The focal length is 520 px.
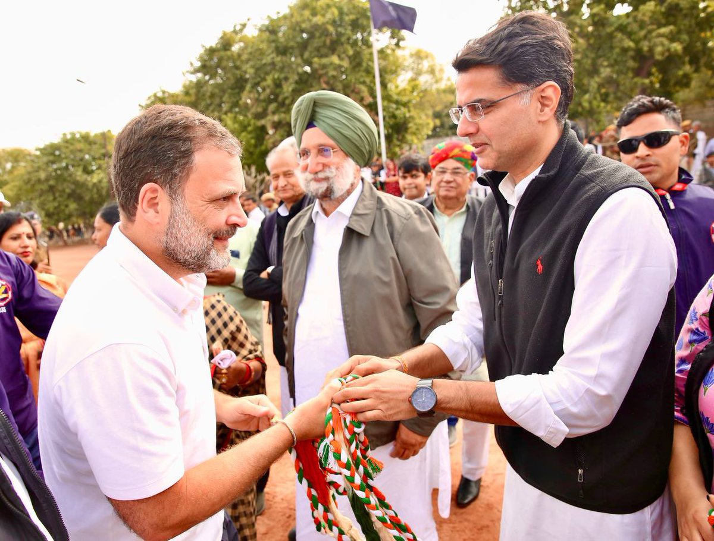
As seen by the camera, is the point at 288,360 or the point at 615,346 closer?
the point at 615,346

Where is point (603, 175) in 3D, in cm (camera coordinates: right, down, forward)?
(80, -31, 167)

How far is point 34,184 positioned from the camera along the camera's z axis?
35.3m

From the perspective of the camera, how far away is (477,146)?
1.95m

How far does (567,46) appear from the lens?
189 centimetres

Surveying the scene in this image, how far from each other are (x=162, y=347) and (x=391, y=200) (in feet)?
6.08

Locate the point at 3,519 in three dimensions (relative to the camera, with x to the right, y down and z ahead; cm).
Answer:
(-76, 53, 111)

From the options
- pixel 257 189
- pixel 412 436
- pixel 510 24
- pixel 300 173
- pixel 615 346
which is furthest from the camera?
pixel 257 189

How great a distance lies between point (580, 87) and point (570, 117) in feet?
4.36

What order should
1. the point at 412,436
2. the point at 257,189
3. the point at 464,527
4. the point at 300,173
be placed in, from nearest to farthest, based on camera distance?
the point at 412,436
the point at 300,173
the point at 464,527
the point at 257,189

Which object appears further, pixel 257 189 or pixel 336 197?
pixel 257 189

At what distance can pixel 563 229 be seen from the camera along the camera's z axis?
1.67 meters

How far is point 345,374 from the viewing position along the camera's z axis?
2078 millimetres

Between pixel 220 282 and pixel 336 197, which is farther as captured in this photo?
pixel 220 282

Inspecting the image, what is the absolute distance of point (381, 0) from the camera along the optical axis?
13.0 meters

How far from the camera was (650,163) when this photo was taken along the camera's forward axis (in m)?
3.23

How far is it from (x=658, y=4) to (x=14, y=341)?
2328 cm

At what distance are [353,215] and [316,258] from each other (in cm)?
35

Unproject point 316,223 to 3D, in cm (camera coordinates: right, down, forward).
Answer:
(-25, -29, 314)

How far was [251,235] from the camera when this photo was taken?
17.1ft

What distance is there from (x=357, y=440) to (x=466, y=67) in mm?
1462

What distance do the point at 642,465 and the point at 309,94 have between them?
103 inches

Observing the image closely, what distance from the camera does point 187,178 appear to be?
1.65 meters
